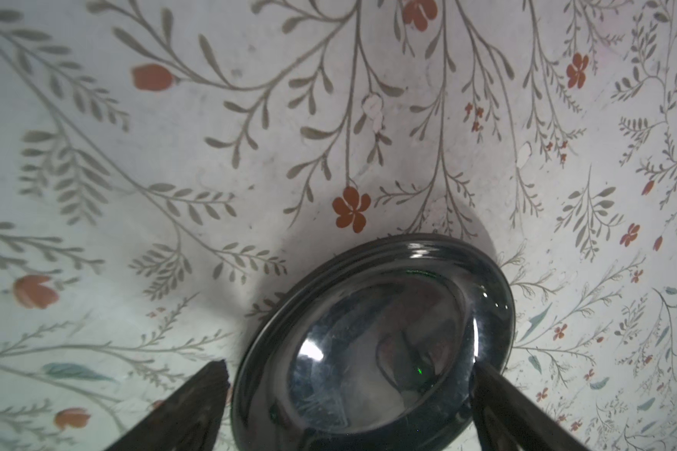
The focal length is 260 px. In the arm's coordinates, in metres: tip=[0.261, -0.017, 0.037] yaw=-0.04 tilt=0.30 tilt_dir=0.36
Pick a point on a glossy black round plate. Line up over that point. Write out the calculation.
Glossy black round plate: at (371, 343)
Where the gripper would land: (326, 322)
Gap right in the image: about 0.024 m
Gap up in the image: about -0.018 m
Image right, in the arm's axes = (cos(yaw), sin(yaw)) = (cos(-0.04), sin(-0.04)) = (0.999, -0.040)
Image up, in the arm's axes = (-sin(yaw), cos(yaw)) = (0.040, 0.999)
Move = gap right * image right + gap up * image up = 0.024 * (0.999, -0.040) + (-0.018) * (0.040, 0.999) = (0.023, -0.019) m
Target = tip + move = (0.261, -0.017) + (0.023, -0.019) = (0.284, -0.036) m
Length of the move = sqrt(0.023^2 + (-0.019)^2) = 0.030 m
Lined up to begin with (within 0.02 m)? 0.030 >= 0.02, so no
